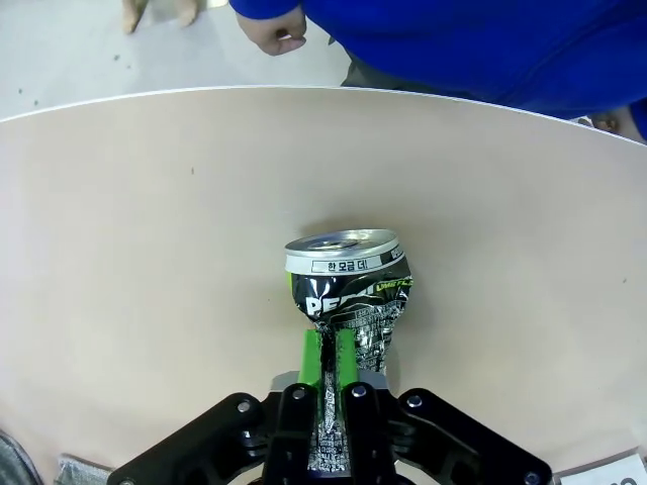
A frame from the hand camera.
I'm wondering how far the worktop at x=151, y=252 is from point x=393, y=119. Reply in plain English.
Answer: That's roughly 16.3 cm.
dist point x=494, y=216 to point x=556, y=127? Reply in plain English.
Answer: Approximately 7.2 cm.
point x=462, y=262 further than 10 cm from cam
Write 1 for yes and 0 for no.
Answer: 1
what depth is the worktop at x=151, y=252 at
Reply in plain English.
Answer: Roughly 20.8 cm from the viewpoint.
Using depth, how far is point x=20, y=285 from point x=416, y=133? Reply in plain English.
Answer: The distance is about 30.9 cm.
Given point x=556, y=127 and point x=20, y=285, return the one closer to the camera. Reply in plain English.
Answer: That's point x=556, y=127.
what depth is point x=393, y=119 at
Reply in plain English.
Answer: Approximately 18.8 cm.
depth from camera for point x=494, y=216
Reply in plain English.
Answer: It's roughly 19.5 cm from the lens.
